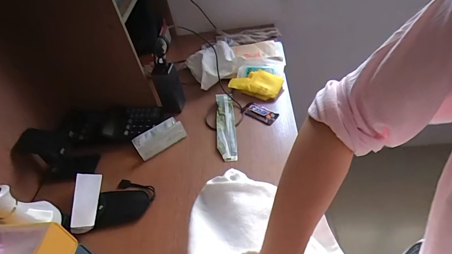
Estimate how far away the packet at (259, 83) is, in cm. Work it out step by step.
Edge pixels: (231, 78), (277, 95)
Actual span ~ 13.0 cm
Apparent span = sqrt((277 - 231)**2 + (95 - 78)**2) = 49 px
Focal length ~ 290 px
Distance = focal length * actual span / apparent span = 290 * 13.0 / 49 = 76.9 cm
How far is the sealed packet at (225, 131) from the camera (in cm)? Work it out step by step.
Edge pixels: (221, 94), (228, 161)
Actual span ~ 16.3 cm
Apparent span = sqrt((228 - 221)**2 + (161 - 94)**2) = 67 px
Distance = focal length * actual span / apparent span = 290 * 16.3 / 67 = 70.6 cm
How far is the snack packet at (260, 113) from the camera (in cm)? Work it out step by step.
Edge pixels: (243, 107), (275, 120)
Actual span ~ 8.5 cm
Apparent span = sqrt((275 - 243)**2 + (120 - 107)**2) = 35 px
Distance = focal length * actual span / apparent span = 290 * 8.5 / 35 = 70.4 cm
